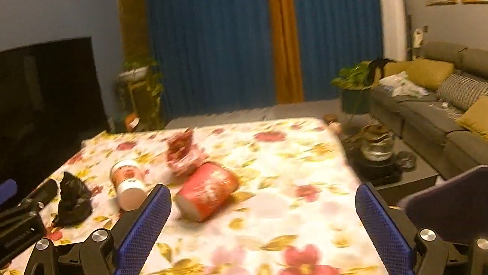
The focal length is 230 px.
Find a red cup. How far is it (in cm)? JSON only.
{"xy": [207, 190], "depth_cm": 31.0}
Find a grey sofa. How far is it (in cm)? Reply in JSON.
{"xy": [429, 117], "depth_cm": 139.8}
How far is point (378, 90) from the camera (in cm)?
214.0
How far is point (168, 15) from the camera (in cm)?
277.4
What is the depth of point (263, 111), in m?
3.054
